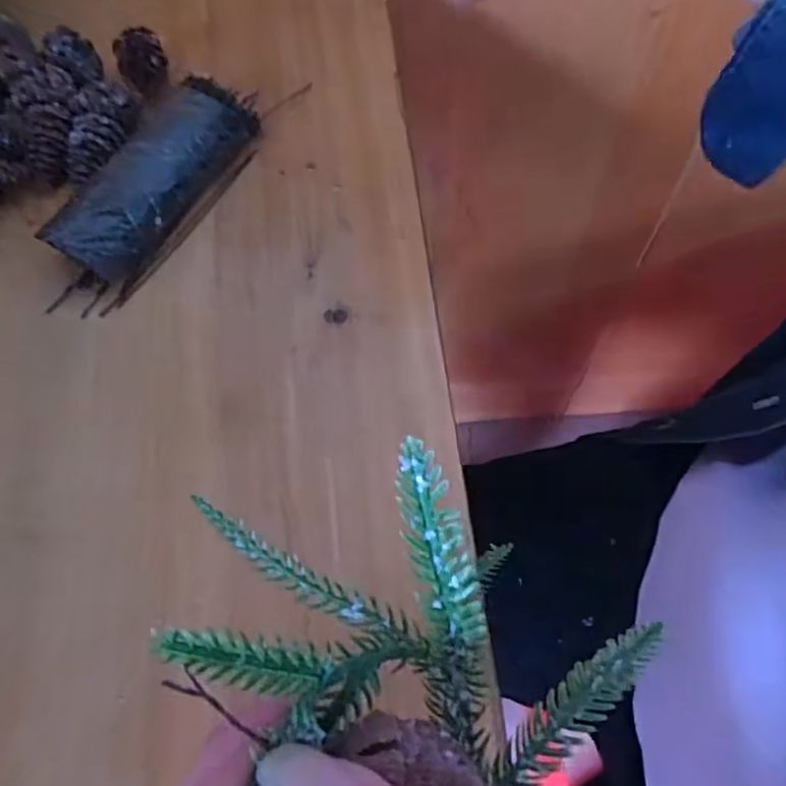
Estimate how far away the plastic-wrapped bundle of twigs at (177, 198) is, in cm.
28.7
